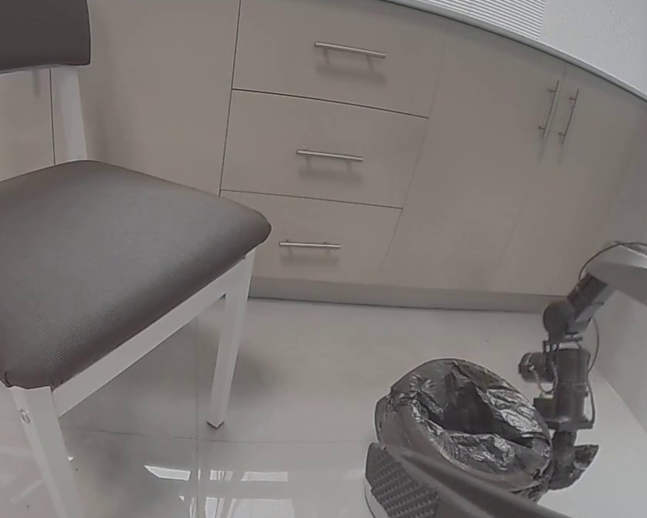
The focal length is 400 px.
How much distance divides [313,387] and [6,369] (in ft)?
2.43

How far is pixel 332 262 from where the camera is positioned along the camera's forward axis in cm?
106.0

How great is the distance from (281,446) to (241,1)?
2.798 ft

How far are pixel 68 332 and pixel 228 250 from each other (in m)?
0.21

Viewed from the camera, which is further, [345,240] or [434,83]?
[345,240]

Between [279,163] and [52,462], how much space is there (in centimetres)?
72.9

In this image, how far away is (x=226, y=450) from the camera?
686 mm

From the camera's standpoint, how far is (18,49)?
0.40m

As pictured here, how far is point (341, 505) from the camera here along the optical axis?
2.184ft

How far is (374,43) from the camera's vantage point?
31.29 inches

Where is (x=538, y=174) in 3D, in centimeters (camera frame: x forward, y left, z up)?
(109.3, -59.6, 21.9)

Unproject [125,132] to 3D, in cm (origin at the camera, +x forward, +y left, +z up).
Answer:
(73.6, 39.8, 26.9)

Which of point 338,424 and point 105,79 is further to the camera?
point 338,424

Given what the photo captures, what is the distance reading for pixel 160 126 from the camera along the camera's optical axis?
75.4cm

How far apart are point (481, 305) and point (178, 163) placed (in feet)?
3.53

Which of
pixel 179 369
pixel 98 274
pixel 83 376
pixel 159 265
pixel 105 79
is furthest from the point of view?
pixel 179 369

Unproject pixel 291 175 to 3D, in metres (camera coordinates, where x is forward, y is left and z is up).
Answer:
(0.900, 0.065, 0.187)

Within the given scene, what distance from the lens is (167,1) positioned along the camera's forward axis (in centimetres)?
63.2

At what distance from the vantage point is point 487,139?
3.250 feet

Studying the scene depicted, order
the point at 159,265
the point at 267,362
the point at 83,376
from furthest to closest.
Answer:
the point at 267,362
the point at 159,265
the point at 83,376

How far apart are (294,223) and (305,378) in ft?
1.19

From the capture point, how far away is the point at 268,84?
77.7 centimetres

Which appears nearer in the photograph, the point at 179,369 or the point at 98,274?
the point at 98,274
